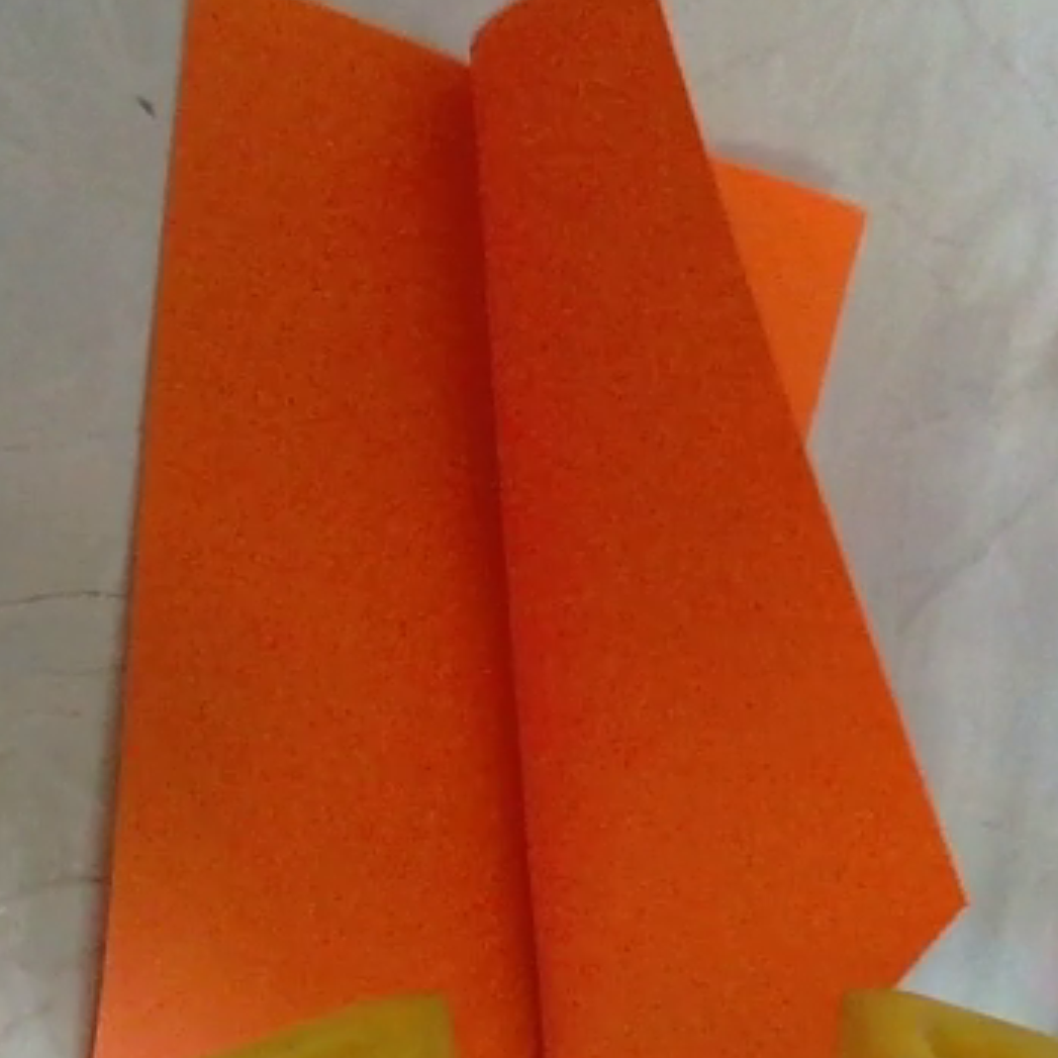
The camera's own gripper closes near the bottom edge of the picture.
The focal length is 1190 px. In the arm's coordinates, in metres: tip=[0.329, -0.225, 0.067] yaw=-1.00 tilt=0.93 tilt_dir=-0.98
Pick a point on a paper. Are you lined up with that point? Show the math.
Paper: pixel (441, 571)
Going straight down, the gripper lands at: (275, 848)
Gap right in the picture ≈ 0.024 m
Gap up in the picture ≈ 0.021 m
Picture right, in the arm's axes = (cos(yaw), sin(yaw)) = (cos(-1.00), sin(-1.00)) = (0.540, -0.841)
Picture up, in the arm's axes = (-sin(yaw), cos(yaw)) = (0.841, 0.540)
Move = gap right · picture right + gap up · picture up = 0.024 · (0.540, -0.841) + 0.021 · (0.841, 0.540) = (0.031, -0.009) m
Goal = tip + move = (0.329, -0.225) + (0.031, -0.009) = (0.360, -0.234) m
Length of the move = √(0.031² + (-0.009)²) = 0.032 m
Lined up (within 0.02 m)? 0.032 ≥ 0.02, so no
